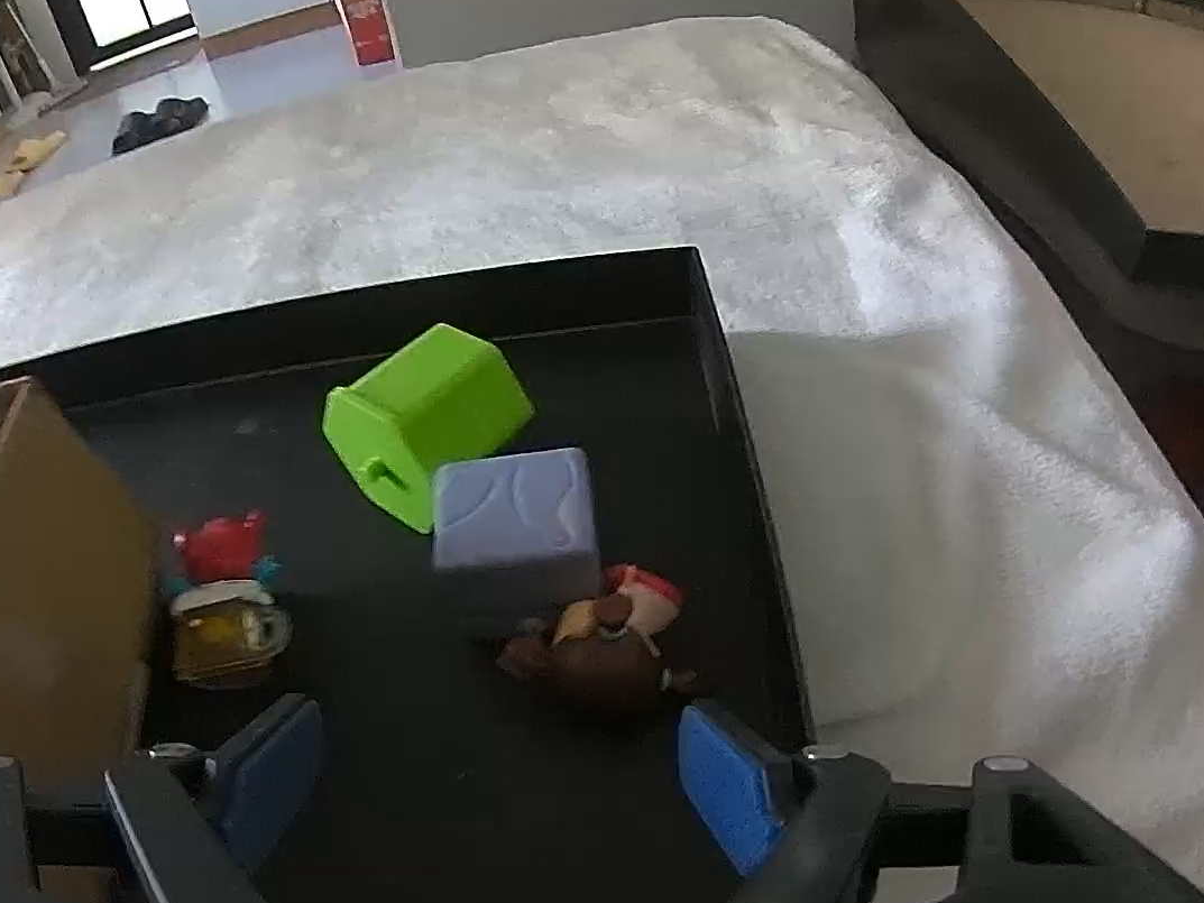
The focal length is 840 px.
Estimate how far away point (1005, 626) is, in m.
0.201
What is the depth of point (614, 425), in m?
0.284
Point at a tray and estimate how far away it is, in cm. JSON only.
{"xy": [466, 811], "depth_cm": 20.6}
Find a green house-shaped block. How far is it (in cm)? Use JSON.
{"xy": [441, 401], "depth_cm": 24.3}
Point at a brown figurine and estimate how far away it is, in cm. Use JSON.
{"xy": [597, 660], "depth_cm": 20.2}
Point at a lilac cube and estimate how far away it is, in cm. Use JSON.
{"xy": [516, 553], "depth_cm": 21.0}
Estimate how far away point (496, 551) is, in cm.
21.1
